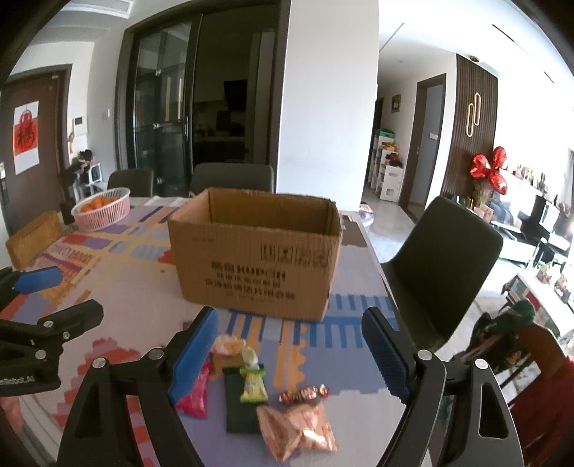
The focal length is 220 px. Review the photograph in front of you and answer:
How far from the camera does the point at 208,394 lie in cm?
21.0

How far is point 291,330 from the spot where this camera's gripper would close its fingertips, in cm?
20.3

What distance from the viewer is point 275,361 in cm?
26.5

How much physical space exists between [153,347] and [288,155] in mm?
1359

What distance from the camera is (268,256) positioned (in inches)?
10.53

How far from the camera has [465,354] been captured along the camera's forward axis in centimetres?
29.2

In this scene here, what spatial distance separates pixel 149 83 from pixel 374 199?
3414mm

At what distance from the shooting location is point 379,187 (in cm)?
351.6

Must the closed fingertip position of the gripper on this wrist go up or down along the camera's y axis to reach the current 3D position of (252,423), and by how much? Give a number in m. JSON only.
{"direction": "down", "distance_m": 0.154}

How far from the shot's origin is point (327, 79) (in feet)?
3.549

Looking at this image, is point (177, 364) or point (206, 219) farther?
point (206, 219)

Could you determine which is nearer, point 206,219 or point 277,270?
point 277,270

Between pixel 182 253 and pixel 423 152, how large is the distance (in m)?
3.660

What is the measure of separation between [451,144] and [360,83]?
1.440m

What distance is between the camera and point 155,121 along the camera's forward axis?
140.5 cm

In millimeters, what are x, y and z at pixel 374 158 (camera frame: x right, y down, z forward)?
(1569, -1656, 3672)

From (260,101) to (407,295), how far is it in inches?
60.15

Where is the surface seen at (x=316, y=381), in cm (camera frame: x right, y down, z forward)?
(3.4, 16.9, 24.2)

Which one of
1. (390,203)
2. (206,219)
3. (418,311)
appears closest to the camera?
(206,219)

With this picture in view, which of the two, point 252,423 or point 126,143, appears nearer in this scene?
point 252,423

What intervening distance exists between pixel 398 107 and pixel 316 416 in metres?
4.427

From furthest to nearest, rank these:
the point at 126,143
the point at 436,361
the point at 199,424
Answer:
the point at 126,143 > the point at 199,424 > the point at 436,361

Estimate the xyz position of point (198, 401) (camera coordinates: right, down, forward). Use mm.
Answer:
(-104, 175, 191)

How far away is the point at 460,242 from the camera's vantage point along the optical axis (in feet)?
1.780

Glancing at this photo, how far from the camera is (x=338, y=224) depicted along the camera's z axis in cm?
28.2

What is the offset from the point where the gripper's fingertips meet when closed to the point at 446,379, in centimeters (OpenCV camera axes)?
(5.4, 1.1, -7.6)

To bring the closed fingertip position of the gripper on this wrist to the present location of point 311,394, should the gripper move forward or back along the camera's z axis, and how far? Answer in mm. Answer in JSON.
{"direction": "forward", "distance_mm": 80}
